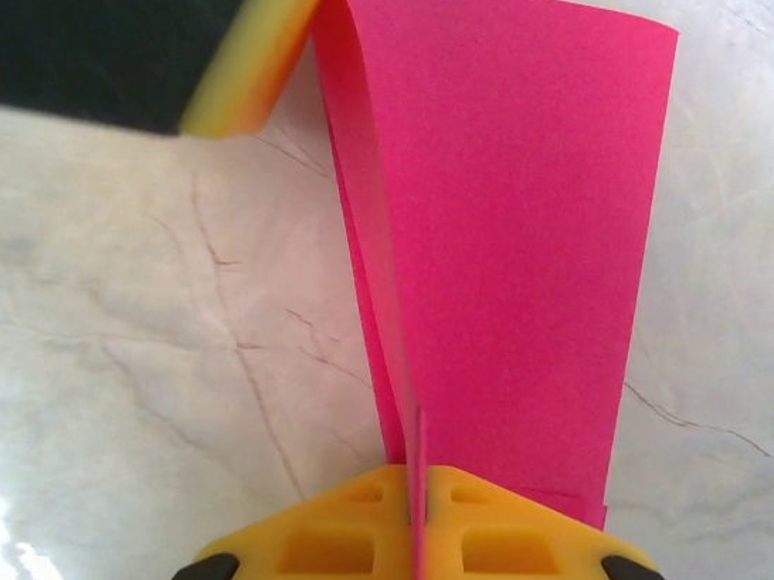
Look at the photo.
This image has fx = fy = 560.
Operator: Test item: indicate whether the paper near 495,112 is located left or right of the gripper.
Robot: right
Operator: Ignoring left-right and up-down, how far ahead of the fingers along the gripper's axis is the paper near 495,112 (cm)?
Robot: ~4.5 cm
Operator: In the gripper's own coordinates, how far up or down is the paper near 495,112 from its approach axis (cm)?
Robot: up by 5.5 cm
